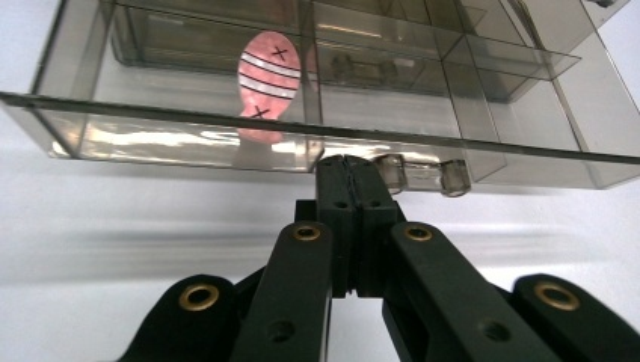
Please report the distance between the lens and the drawer located at (225,142). In cm, please. Return JSON. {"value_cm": 8.4}
Find which of pixel (350,32) and pixel (142,109) lies farther from the camera. Return JSON. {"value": "pixel (350,32)"}
If you measured from the camera, would pixel (326,24) or pixel (462,186) be closer? Return JSON. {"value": "pixel (462,186)"}
I'd like the distance from the camera to pixel (58,153). In cm, please. Return JSON. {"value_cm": 9.3}
Can you see whether pixel (346,86) or pixel (462,168) is farther from the camera? Return JSON. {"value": "pixel (346,86)"}
How long would a straight line from the drawer located at (225,142) to pixel (350,32) be in cm? Return JSON. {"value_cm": 10.1}
